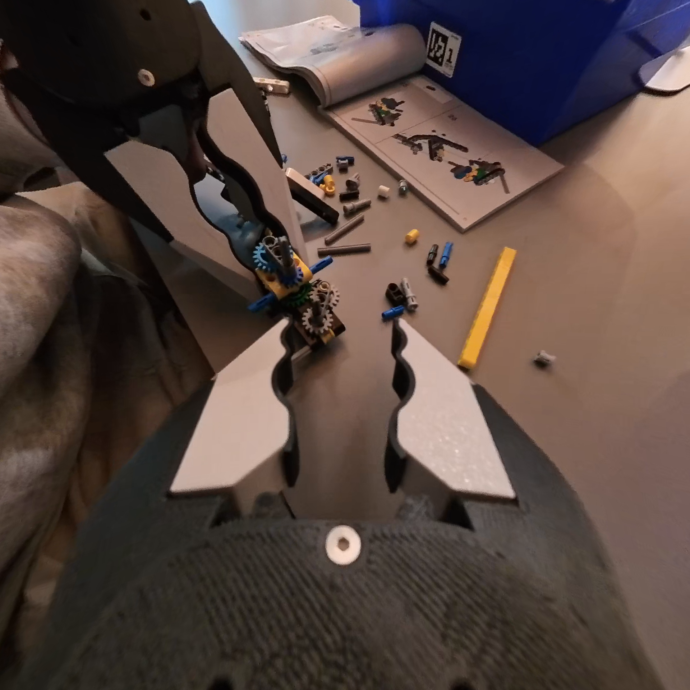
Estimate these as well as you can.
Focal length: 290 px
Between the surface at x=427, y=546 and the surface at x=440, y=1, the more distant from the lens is the surface at x=440, y=1.
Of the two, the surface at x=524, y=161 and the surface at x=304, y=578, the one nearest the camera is the surface at x=304, y=578.
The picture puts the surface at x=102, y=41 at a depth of eleven centimetres.
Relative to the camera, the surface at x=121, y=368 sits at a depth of twenty-one centimetres.
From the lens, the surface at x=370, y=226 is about twenty-two centimetres away.
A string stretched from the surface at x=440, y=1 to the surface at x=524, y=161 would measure sixteen centimetres.
